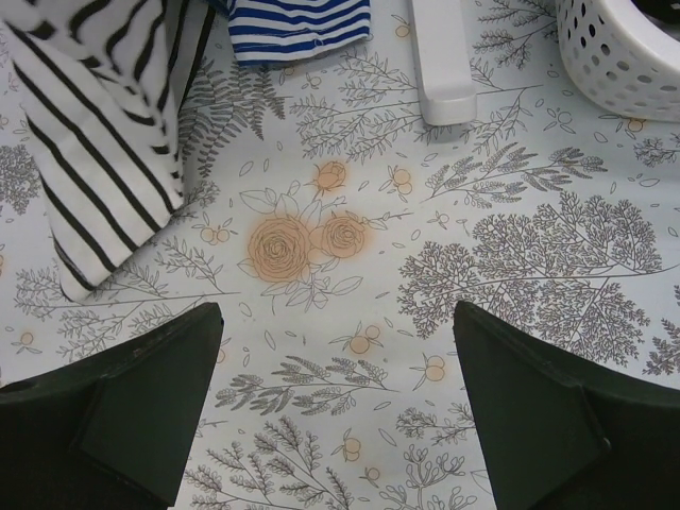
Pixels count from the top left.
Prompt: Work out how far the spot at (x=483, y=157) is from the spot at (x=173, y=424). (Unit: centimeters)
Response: 22.6

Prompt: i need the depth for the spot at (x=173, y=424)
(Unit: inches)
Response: 4.2

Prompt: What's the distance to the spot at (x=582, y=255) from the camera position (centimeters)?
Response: 24.6

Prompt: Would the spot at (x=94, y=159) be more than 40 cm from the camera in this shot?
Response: No.

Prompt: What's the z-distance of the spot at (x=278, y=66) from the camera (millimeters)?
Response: 275

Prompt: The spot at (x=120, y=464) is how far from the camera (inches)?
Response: 3.2

